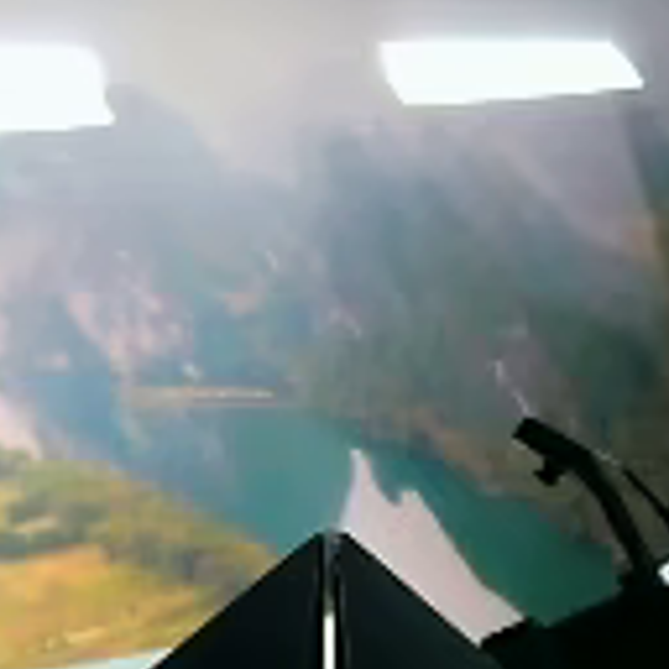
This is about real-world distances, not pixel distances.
* **measured distance the point at x=96, y=624 to the point at x=540, y=33:** 0.674 m
* **farther from viewpoint the point at x=540, y=33 vs the point at x=28, y=608:** the point at x=540, y=33
* **how much farther the point at x=436, y=248 is than the point at x=49, y=363:** 0.173 m
* **farther from camera (the point at x=473, y=81 vs the point at x=138, y=467):** the point at x=473, y=81
* **estimated depth of the point at x=96, y=624:** 0.618 m
